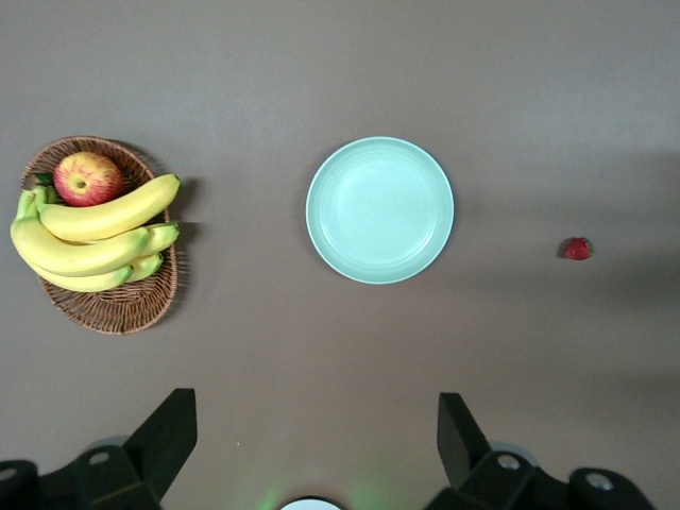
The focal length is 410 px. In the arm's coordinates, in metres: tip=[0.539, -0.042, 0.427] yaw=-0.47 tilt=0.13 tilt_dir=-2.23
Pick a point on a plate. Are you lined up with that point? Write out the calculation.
Plate: at (380, 196)
Spot straight below the gripper: (342, 240)
Gap right in the picture ≈ 0.052 m
Gap up in the picture ≈ 0.060 m
Picture right, in the arm's axes = (cos(yaw), sin(yaw)) = (cos(-0.47), sin(-0.47)) = (0.892, -0.453)
Picture up, in the arm's axes = (-sin(yaw), cos(yaw)) = (0.453, 0.892)
Move = gap right × picture right + gap up × picture up = 0.052 × (0.892, -0.453) + 0.060 × (0.453, 0.892) = (0.074, 0.030) m
Target = tip + move = (0.539, -0.042) + (0.074, 0.030) = (0.613, -0.012) m
Length of the move = √(0.074² + 0.030²) = 0.080 m
Lined up (within 0.02 m)? 0.080 ≥ 0.02, so no
